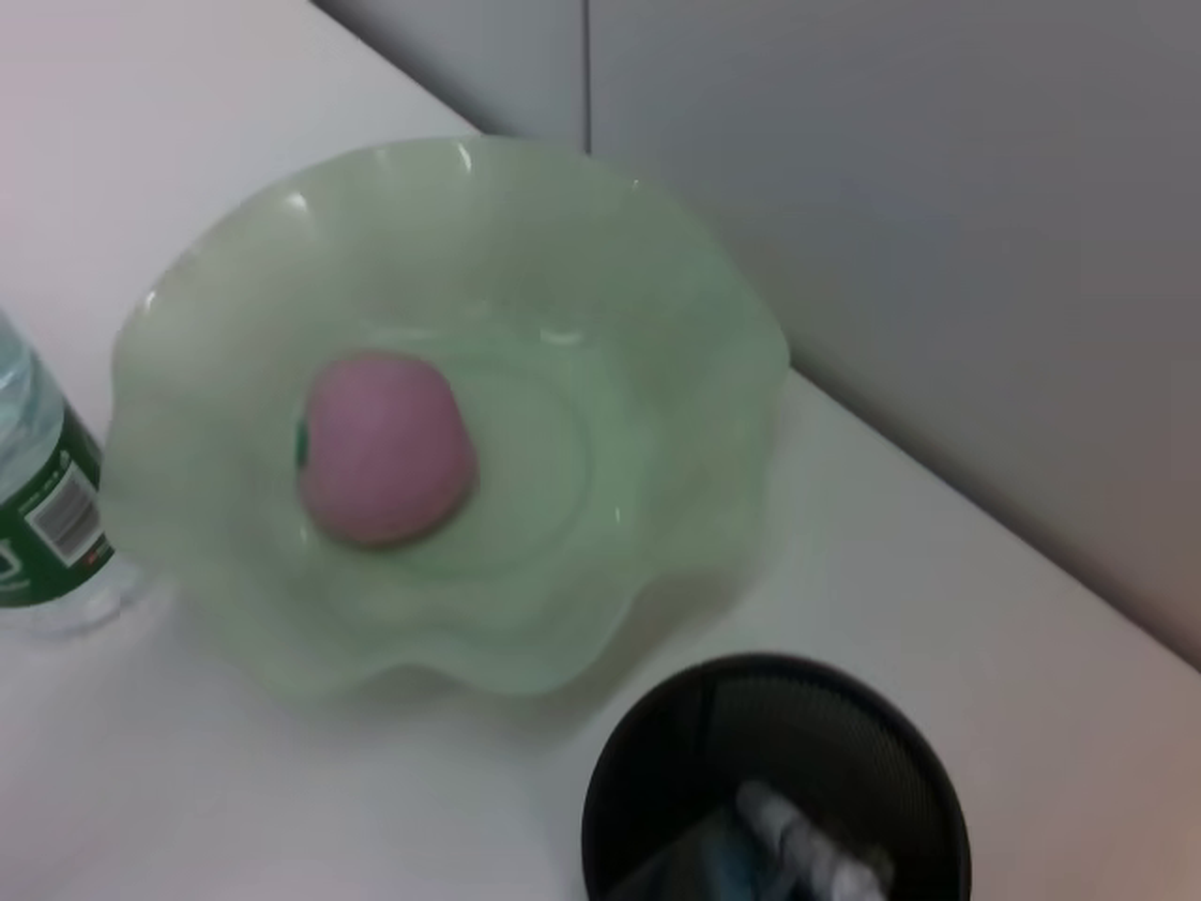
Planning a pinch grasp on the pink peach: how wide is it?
57 mm
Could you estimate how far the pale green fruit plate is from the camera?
399 mm
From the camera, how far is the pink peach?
360 mm
